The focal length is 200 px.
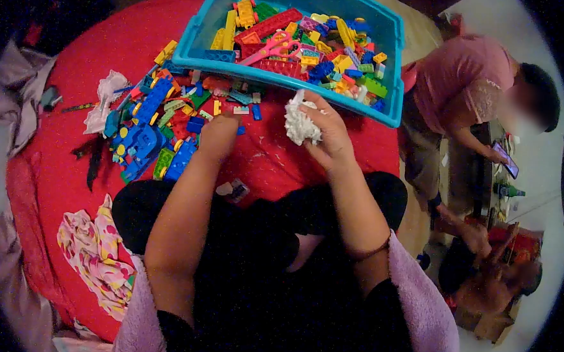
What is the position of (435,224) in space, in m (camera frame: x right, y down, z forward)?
(1.228, 0.376, 1.183)

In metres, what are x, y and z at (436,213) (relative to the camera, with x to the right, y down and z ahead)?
(1.213, 0.282, 1.179)

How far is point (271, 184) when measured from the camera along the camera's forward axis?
0.435 meters

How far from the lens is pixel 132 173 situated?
343 millimetres

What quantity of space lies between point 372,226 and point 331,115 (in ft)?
0.627

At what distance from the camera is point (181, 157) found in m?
0.367

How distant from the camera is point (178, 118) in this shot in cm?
35.7

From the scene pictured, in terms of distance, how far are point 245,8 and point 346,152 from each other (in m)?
0.418

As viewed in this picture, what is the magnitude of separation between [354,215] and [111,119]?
545 millimetres

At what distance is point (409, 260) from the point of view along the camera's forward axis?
23.4 centimetres

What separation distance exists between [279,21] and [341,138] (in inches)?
11.85

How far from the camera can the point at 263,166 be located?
1.385 feet

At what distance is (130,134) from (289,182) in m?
0.368

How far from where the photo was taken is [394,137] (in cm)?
46.8

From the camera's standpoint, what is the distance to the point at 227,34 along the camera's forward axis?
1.089 ft

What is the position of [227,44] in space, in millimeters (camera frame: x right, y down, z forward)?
(-111, -278, 335)

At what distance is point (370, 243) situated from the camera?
0.295m

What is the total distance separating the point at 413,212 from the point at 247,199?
1.381 m
